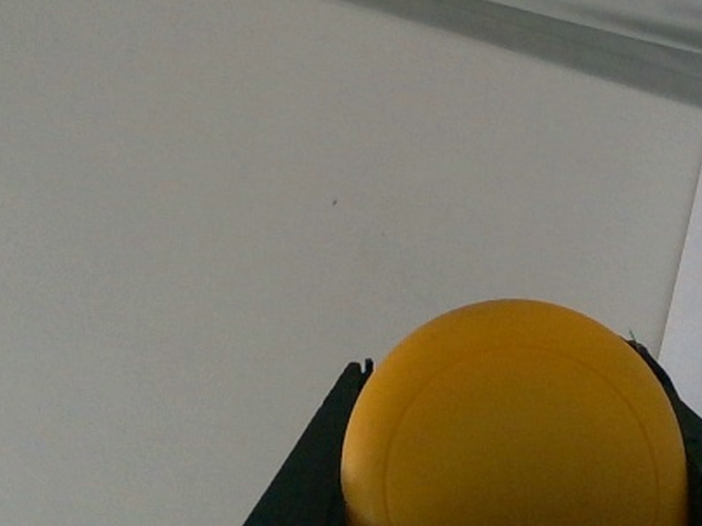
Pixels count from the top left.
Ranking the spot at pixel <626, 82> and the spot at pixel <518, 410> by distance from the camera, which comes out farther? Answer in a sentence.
I'd go with the spot at pixel <626, 82>.
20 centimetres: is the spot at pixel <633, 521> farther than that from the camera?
No
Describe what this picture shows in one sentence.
A round yellow-orange object sits between dark gripper fingers in front of a plain grey-white surface.
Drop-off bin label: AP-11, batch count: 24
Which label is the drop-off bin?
The drop-off bin label is AP-11.
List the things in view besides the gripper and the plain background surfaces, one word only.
disc
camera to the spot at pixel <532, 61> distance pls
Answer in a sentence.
It's about 81.8 centimetres away.
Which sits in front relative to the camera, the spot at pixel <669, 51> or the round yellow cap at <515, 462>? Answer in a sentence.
The nearer one is the round yellow cap at <515, 462>.
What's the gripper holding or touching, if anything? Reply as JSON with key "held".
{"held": "round yellow-orange object"}
